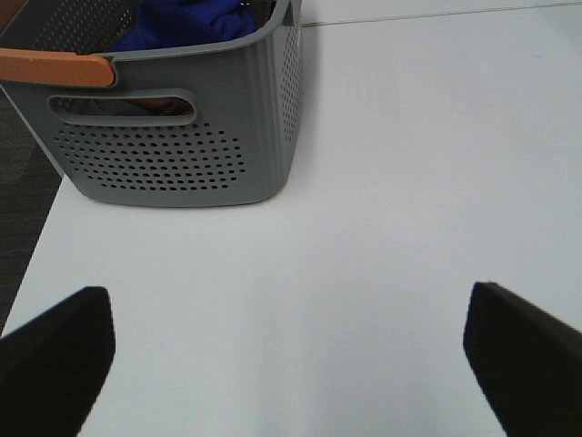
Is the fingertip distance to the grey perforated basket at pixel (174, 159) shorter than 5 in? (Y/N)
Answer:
N
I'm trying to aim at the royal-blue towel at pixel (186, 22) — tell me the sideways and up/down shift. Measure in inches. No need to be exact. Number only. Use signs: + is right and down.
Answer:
-4, -3
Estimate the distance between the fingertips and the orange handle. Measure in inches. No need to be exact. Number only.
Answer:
12
